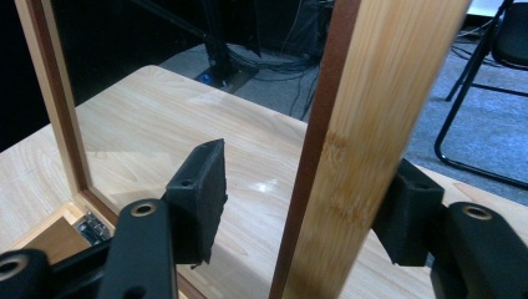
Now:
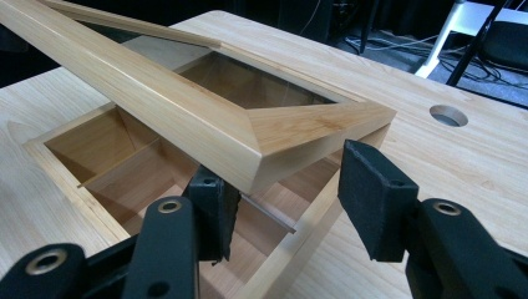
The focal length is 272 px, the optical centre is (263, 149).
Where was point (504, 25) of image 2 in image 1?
[522, 7]
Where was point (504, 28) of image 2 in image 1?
[522, 11]
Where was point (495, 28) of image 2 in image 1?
[511, 15]
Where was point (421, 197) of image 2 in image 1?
out of view
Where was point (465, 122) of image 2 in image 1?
hidden
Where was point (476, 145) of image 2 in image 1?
out of view
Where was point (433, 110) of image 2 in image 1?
hidden
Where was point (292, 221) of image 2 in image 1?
out of view
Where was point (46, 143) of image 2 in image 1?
out of view
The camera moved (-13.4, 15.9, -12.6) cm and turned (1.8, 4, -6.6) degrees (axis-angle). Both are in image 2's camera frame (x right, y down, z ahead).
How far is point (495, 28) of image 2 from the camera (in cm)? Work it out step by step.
Same point in image 1: (511, 15)
Lens distortion: small
Without the rotation = (511, 15) rotated by (-1.8, -4, 6.6) degrees = (487, 59)
Parallax in y = 59 - 28 = 31 px
Pixels from centre = 59 - 149 = -90 px
Depth = (focal length · move down - pixels from centre · move ahead) / parallax = (272 · 15.9 - (-90) · (-12.6)) / 31 = (4324.8 - 1134) / 31 = 3190.8 / 31 = 102.9 cm
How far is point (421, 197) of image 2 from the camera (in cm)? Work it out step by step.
Same point in image 1: out of view, so can't triangulate
Depth ≈ 28.2 cm
